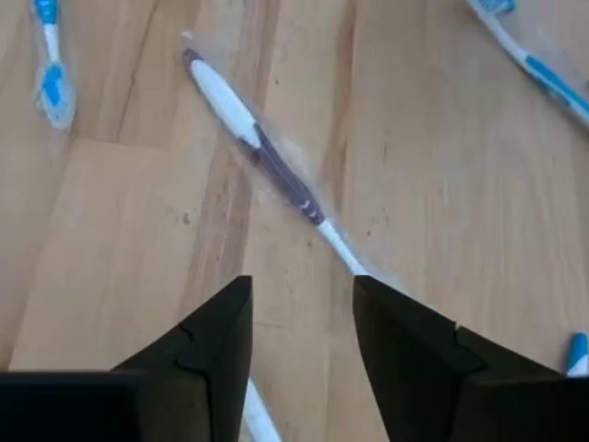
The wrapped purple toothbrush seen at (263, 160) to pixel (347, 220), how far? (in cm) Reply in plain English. Best guess: 5.4 centimeters.
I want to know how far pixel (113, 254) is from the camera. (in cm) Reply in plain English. Estimated at 18.0 centimeters.
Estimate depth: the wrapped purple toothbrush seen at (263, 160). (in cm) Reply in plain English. It's roughly 20.6 centimeters from the lens.
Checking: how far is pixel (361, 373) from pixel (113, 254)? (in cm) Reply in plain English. approx 12.9 centimeters
